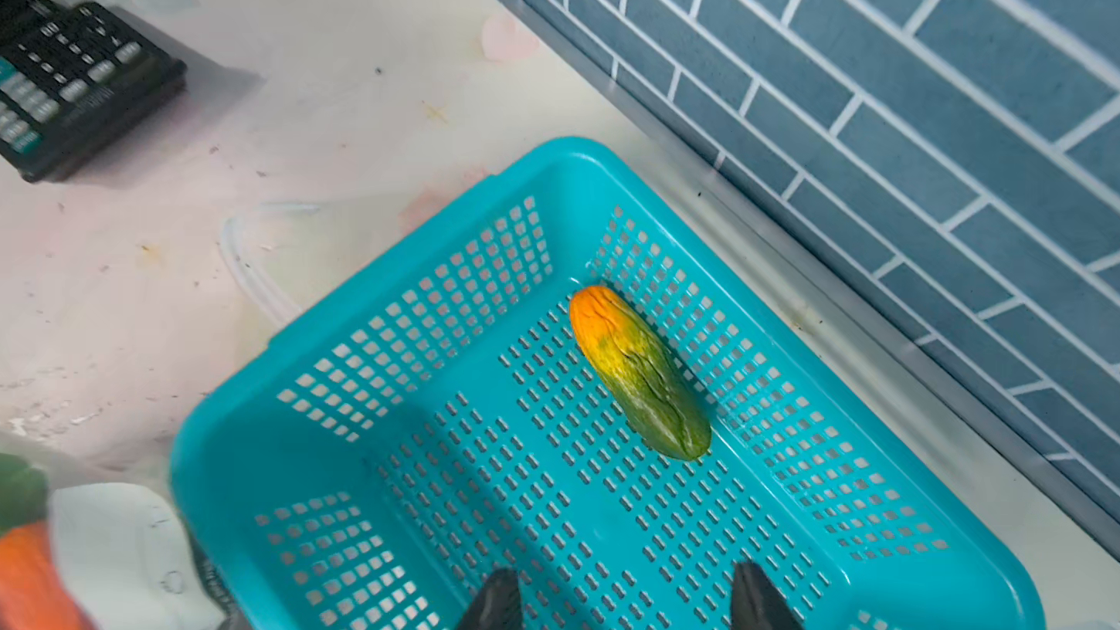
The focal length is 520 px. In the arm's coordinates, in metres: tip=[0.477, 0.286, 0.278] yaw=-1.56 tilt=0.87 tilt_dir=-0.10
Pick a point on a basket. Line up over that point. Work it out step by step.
Basket: at (416, 448)
Spot straight below the gripper: (559, 546)
Offset right in the image: about -0.094 m
Offset up in the image: about 0.055 m
Image right, in the arm's axes = (cos(yaw), sin(yaw)) = (cos(-1.56), sin(-1.56)) = (0.011, -1.000)
Image up, in the arm's axes = (-sin(yaw), cos(yaw)) = (1.000, 0.011)
Move = offset right * image right + offset up * image up = -0.094 * (0.011, -1.000) + 0.055 * (1.000, 0.011) = (0.054, 0.095) m
New position = tip + move = (0.477, 0.286) + (0.054, 0.095) = (0.531, 0.381) m
Length of the move = sqrt(0.054^2 + 0.095^2) = 0.109 m
Lined up before moving (within 0.02 m)? 0.109 >= 0.02, so no
